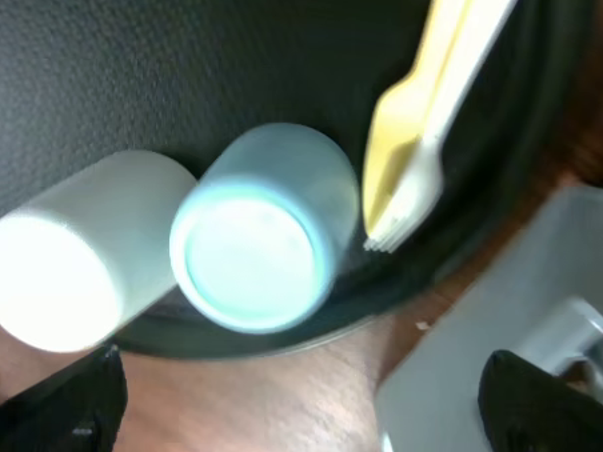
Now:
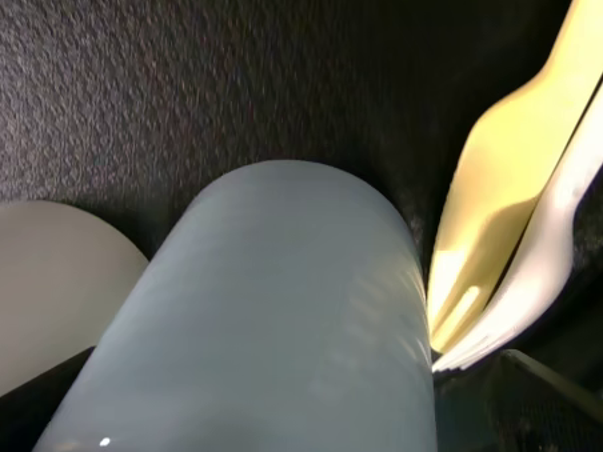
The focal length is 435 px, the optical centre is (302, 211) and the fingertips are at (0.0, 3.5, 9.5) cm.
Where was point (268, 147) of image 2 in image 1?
[271, 115]
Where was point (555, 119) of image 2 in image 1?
[421, 97]
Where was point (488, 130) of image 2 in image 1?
[385, 103]
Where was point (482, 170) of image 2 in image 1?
[384, 125]
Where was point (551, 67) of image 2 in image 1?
[414, 68]
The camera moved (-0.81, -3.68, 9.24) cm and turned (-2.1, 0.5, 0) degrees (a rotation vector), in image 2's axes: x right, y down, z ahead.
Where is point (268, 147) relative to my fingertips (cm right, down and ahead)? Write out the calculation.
In image 1: (271, 115)
Lens distortion: small
Without the rotation = (271, 115) rotated by (2.1, -0.5, 0) degrees = (267, 98)
Parallax in y = 98 - 147 = -49 px
Pixels from centre = 98 - 211 = -113 px
Depth = (focal length * move down - pixels from centre * move ahead) / parallax = (435 * (-3.68) - (-113) * 9.24) / (-49) = (-1600.8 - (-1044.12)) / (-49) = -556.68 / (-49) = 11.4 cm
Right of the camera = (x - centre x) * depth / focal length = (268 - 302) * 11.4 / 435 = -0.9 cm
Down from the camera = (y - centre y) * depth / focal length = (147 - 211) * 11.4 / 435 = -1.7 cm
From the fingertips = (right, down, depth) - fingertips = (-0.9, -1.7, 11.4) - (0.0, 3.5, 9.5) = (-0.9, -5.2, 1.9) cm
Between the fingers? no
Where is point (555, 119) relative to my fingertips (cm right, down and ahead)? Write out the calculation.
In image 1: (421, 97)
Lens distortion: small
Without the rotation = (421, 97) rotated by (2.1, -0.5, 0) degrees = (418, 80)
Parallax in x = 418 - 555 = -137 px
Pixels from centre = 418 - 302 = 116 px
Depth = (focal length * move right - pixels from centre * move ahead) / parallax = (435 * (-0.81) - 116 * 9.24) / (-137) = (-352.35 - 1071.84) / (-137) = -1424.19 / (-137) = 10.4 cm
Right of the camera = (x - centre x) * depth / focal length = (555 - 302) * 10.4 / 435 = 6.0 cm
Down from the camera = (y - centre y) * depth / focal length = (119 - 211) * 10.4 / 435 = -2.2 cm
From the fingertips = (right, down, depth) - fingertips = (6.0, -2.2, 10.4) - (0.0, 3.5, 9.5) = (6.0, -5.7, 0.9) cm
Between the fingers? no
